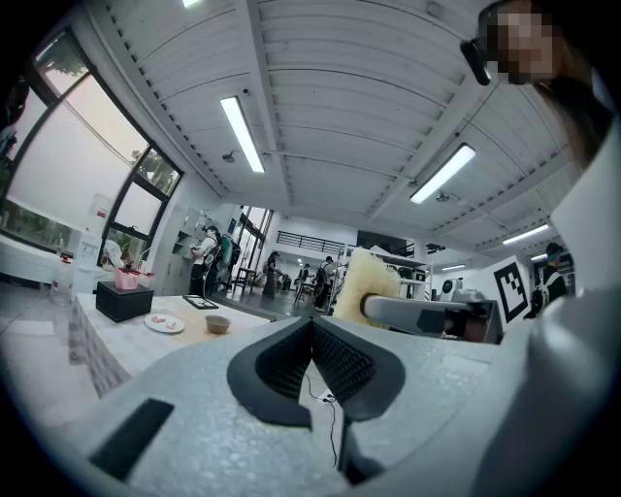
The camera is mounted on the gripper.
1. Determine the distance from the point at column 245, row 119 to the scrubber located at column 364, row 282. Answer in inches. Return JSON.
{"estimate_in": 77.8}
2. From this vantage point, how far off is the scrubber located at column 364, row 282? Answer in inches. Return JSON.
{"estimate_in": 5.6}
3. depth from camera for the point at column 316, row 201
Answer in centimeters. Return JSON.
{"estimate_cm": 336.6}
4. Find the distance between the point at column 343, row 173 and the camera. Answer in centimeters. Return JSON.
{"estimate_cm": 232.7}
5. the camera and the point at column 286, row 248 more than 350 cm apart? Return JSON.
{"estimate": true}
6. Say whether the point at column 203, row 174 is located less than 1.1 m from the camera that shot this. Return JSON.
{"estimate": false}
